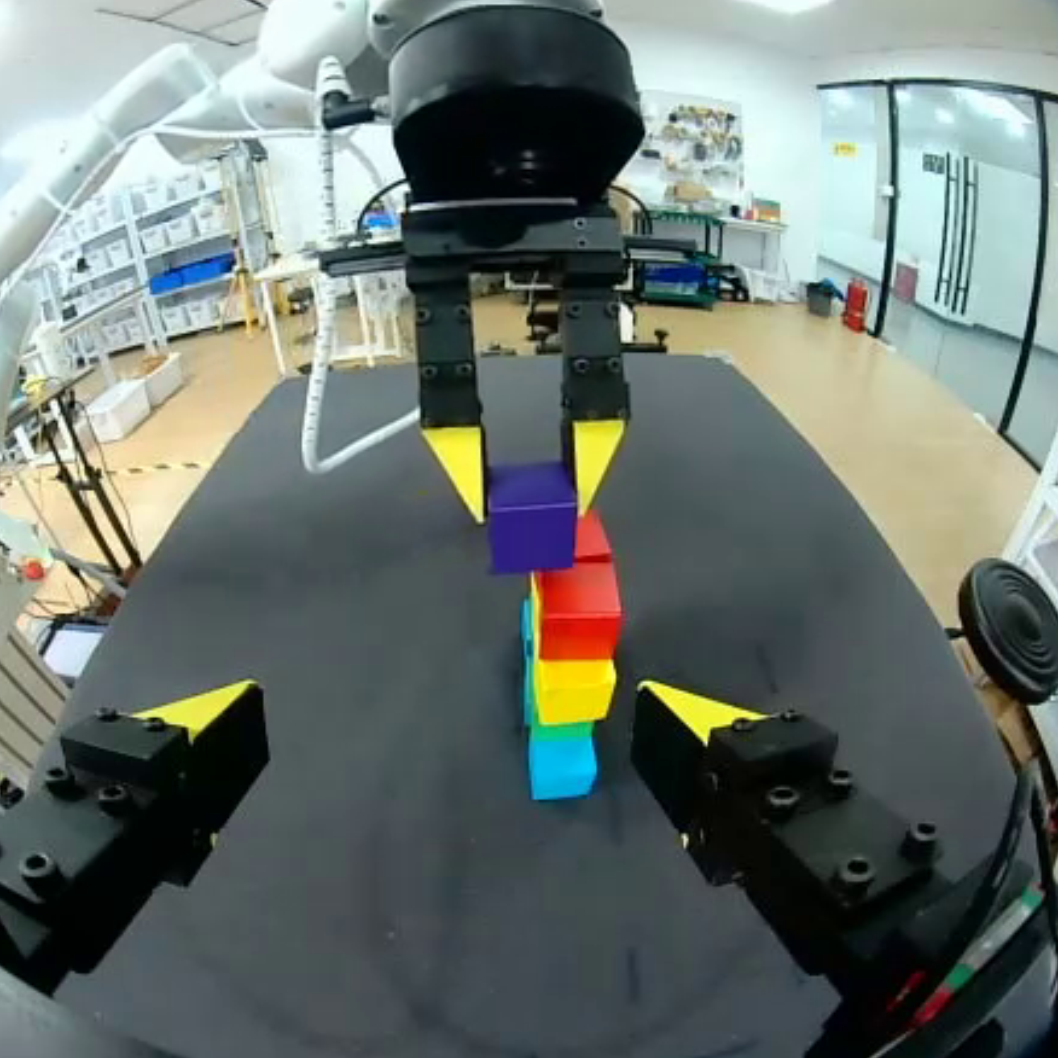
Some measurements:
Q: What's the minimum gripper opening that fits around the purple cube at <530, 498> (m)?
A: Roughly 0.030 m.
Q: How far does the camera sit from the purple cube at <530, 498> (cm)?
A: Roughly 17.8 cm.
